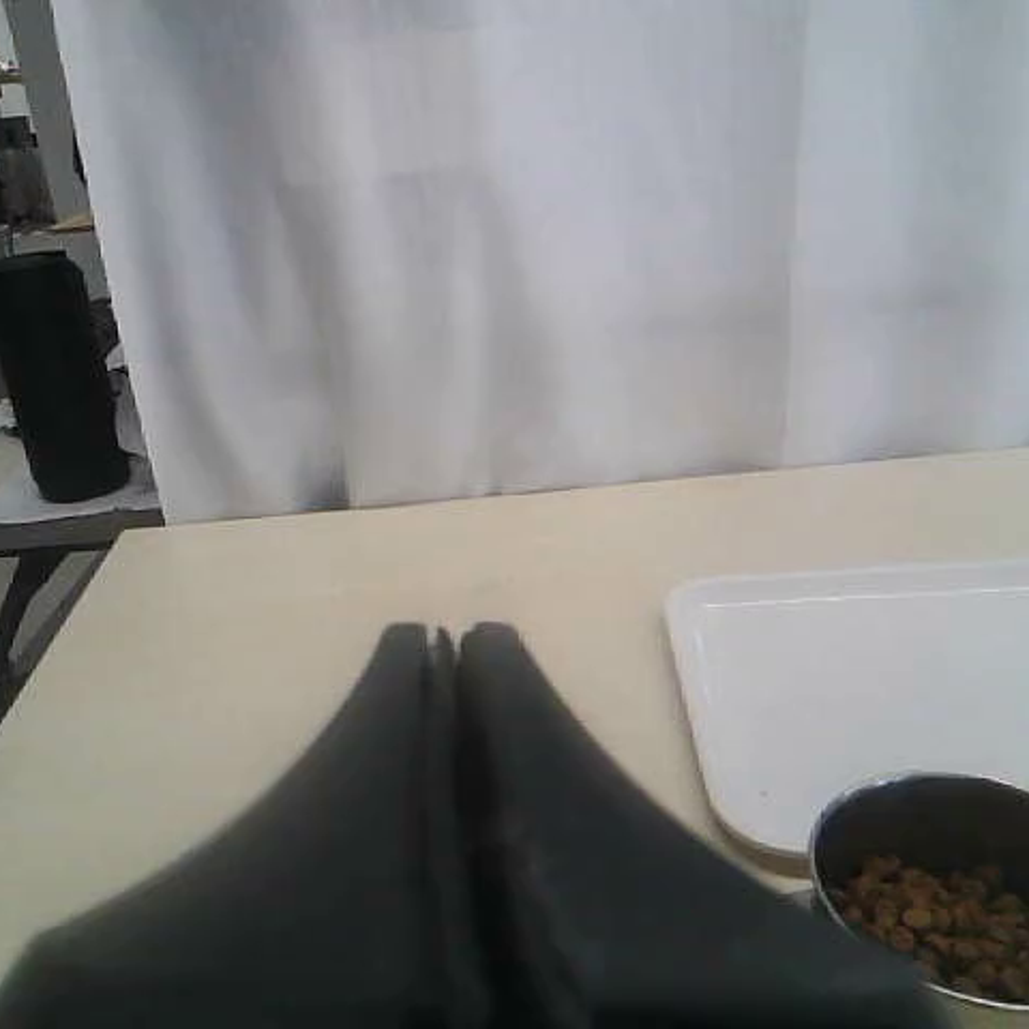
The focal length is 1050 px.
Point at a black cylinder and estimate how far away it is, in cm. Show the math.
Pixel: (54, 376)
Endpoints: (16, 254), (89, 499)
Apparent size = √((89 - 16)² + (499 - 254)²) = 256 px
Real size ≈ 20.2 cm
Depth = focal length × real size / apparent size = 1050 × 20.2 / 256 = 82.9 cm
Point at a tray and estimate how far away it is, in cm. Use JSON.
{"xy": [916, 678], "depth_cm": 51.7}
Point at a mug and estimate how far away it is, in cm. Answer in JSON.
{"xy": [980, 824], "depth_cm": 35.2}
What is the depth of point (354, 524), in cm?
74.9
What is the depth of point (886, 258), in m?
0.69
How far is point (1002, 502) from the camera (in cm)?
67.8
